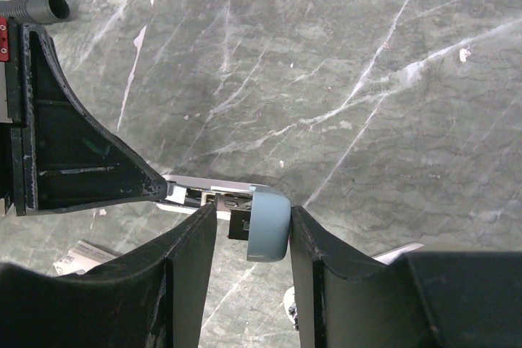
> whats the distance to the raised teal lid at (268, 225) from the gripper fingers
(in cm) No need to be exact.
2cm
